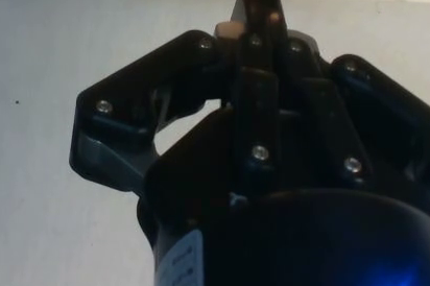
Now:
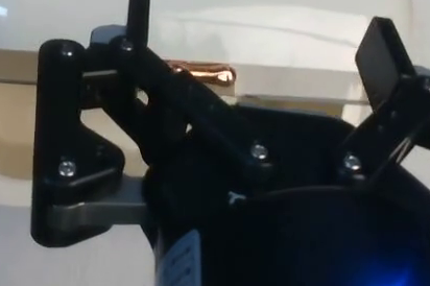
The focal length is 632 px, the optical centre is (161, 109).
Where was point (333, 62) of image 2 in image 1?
out of view
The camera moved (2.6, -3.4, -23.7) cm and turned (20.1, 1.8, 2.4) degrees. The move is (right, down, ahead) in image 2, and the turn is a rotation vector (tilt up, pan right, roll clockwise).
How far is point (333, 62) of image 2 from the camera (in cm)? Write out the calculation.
In image 1: out of view, so can't triangulate
Depth by eye ≈ 38.2 cm
